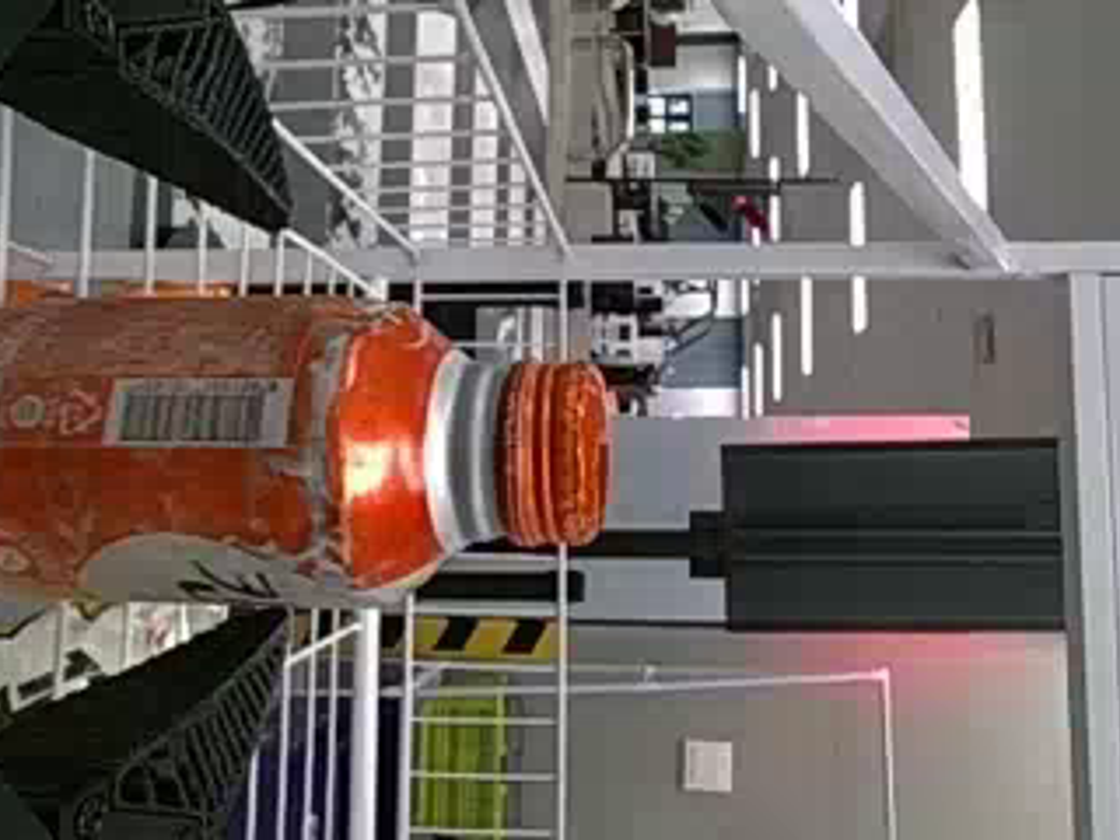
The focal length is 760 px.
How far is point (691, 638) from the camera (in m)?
1.981
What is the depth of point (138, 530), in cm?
13.3
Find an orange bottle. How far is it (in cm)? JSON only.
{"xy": [260, 449], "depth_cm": 12.9}
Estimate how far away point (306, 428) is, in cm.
12.9
